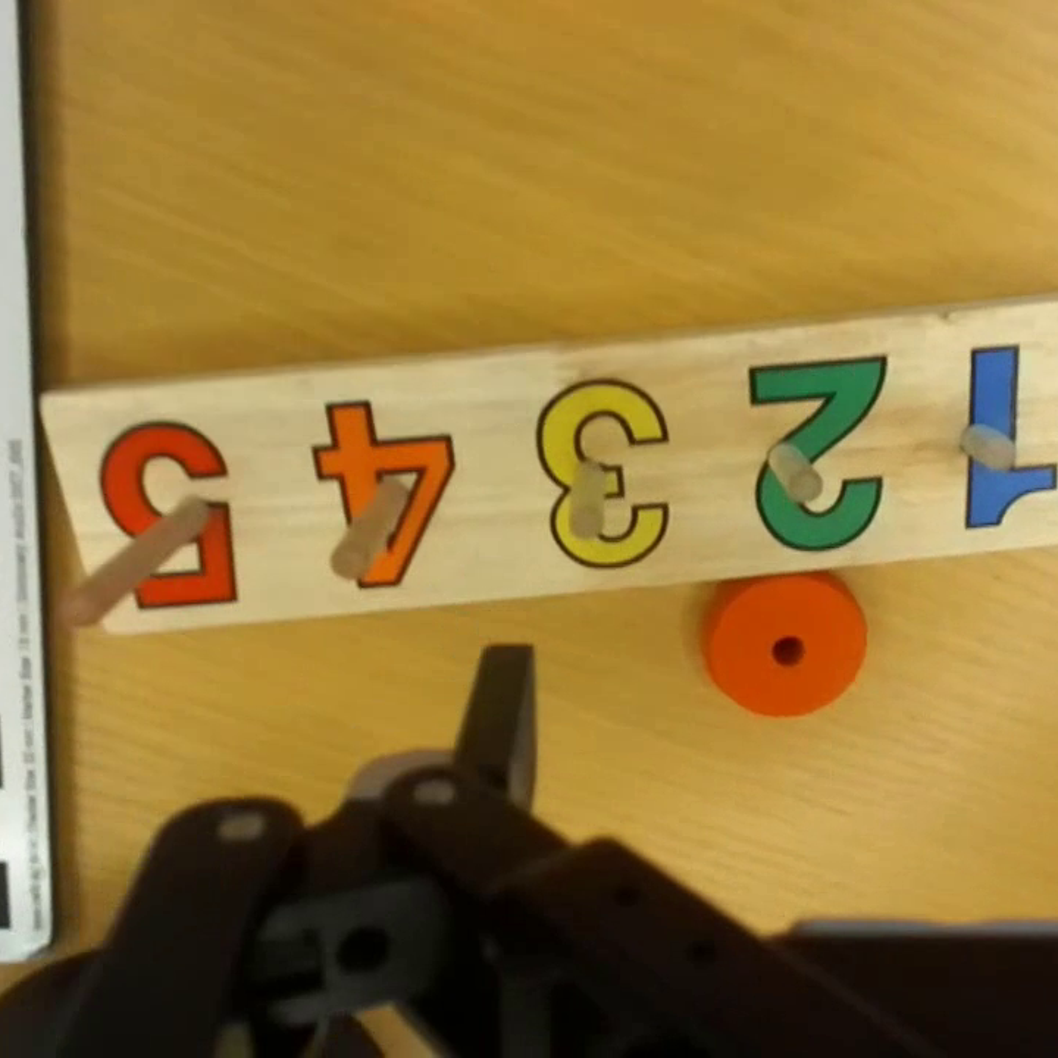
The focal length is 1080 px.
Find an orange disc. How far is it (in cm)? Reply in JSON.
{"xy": [786, 626], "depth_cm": 23.9}
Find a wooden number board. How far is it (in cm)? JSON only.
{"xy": [473, 423], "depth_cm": 21.8}
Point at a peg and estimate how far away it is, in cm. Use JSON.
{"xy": [180, 526], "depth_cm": 20.9}
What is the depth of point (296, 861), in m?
0.10
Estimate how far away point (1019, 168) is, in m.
0.22
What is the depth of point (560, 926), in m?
0.09
